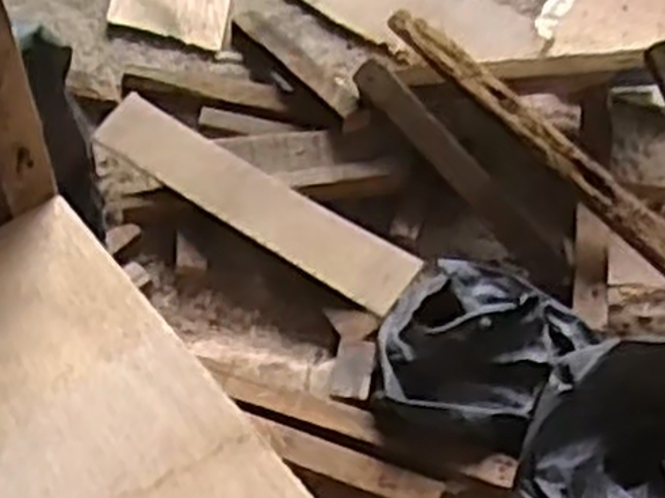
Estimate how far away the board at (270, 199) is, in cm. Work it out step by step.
Edges: (106, 118), (402, 290)
Real size ~ 31.7 cm
Apparent size = sqrt((402 - 106)**2 + (290 - 118)**2) = 342 px
Focal length ~ 1000 px
Depth = focal length * real size / apparent size = 1000 * 31.7 / 342 = 92.7 cm
